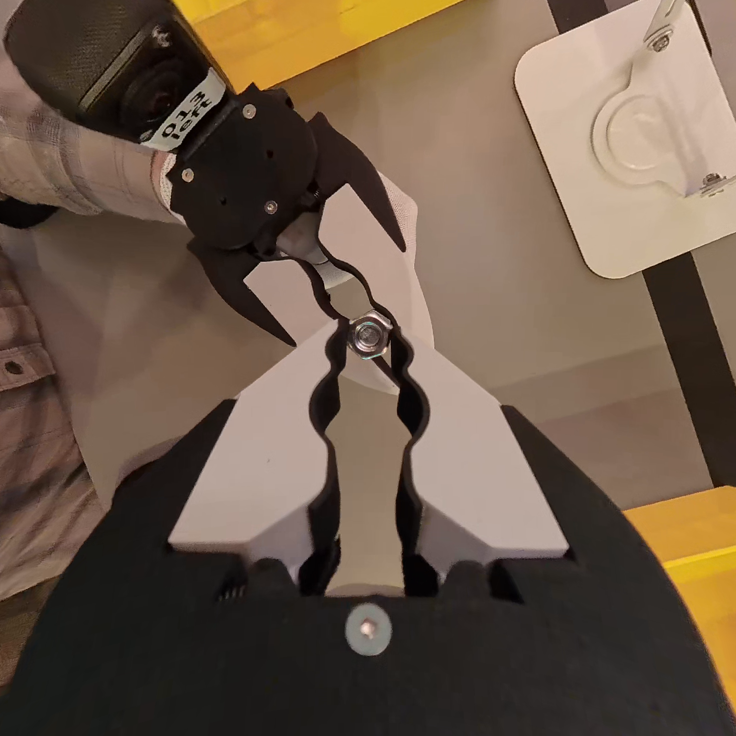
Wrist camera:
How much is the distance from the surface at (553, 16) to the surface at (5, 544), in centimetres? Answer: Approximately 65.8 centimetres.
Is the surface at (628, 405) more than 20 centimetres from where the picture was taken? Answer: Yep.
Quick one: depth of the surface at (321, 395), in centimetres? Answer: Approximately 9.8 centimetres.
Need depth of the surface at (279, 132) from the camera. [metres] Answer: Approximately 0.170 metres.
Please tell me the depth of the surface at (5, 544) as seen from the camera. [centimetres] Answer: Approximately 30.8 centimetres.
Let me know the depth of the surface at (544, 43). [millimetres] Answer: Approximately 351 millimetres.
